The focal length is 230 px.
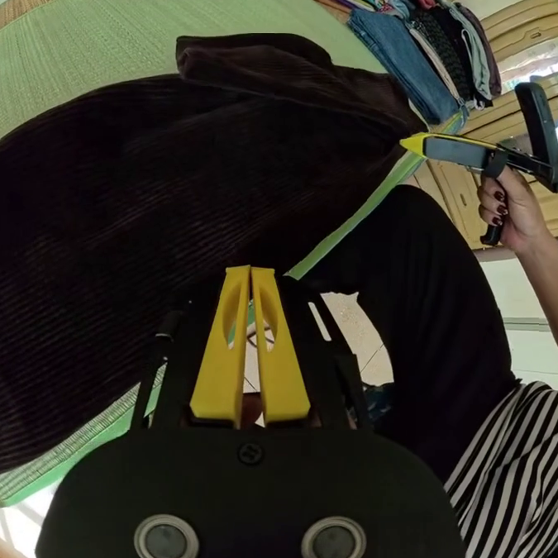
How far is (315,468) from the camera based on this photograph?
4.5 centimetres

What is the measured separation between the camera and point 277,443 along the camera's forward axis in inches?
1.97

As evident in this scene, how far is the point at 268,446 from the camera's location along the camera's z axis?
49mm

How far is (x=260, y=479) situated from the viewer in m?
0.04

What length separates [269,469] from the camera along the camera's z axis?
1.75 inches

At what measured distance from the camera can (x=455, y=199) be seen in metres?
1.66

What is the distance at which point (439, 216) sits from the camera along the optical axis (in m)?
0.41
